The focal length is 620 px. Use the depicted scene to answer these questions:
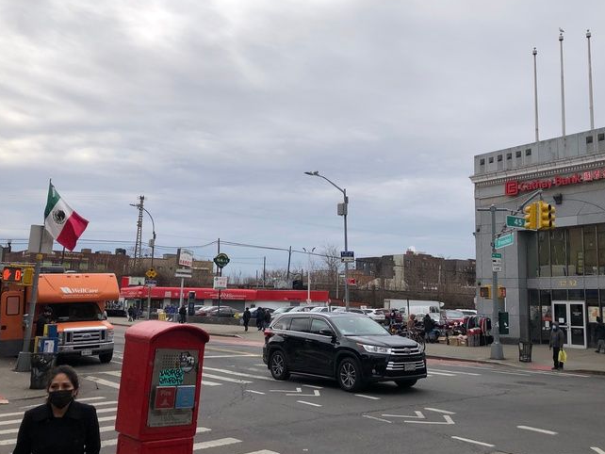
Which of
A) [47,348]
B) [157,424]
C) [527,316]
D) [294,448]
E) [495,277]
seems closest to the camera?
[157,424]

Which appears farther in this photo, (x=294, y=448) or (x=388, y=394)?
(x=388, y=394)

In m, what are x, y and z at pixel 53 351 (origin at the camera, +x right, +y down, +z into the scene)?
(-6.18, 3.09, 15.67)

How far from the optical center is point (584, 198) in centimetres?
2875

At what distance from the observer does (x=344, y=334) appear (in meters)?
14.5

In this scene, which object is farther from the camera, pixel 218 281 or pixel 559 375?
pixel 218 281

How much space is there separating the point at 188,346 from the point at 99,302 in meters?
16.2

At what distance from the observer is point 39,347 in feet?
54.3

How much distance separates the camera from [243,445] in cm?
877

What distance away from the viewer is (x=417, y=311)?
178ft

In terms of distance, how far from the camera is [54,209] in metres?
17.8

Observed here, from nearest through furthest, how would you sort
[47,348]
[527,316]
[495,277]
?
[47,348] → [495,277] → [527,316]

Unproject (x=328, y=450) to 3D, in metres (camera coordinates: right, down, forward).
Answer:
(0.36, 3.04, 8.47)

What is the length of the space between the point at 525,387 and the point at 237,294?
207 feet

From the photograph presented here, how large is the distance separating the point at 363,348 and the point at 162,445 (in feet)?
30.7

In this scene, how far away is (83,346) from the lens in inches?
741

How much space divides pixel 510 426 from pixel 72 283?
14.3 m

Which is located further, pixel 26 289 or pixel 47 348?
pixel 26 289

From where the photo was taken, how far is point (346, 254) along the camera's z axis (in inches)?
1289

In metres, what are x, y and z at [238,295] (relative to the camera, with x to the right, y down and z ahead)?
(-7.83, 8.44, 77.07)

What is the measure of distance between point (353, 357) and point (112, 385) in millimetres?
5975

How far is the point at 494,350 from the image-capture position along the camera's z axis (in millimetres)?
23851

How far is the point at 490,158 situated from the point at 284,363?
71.7ft
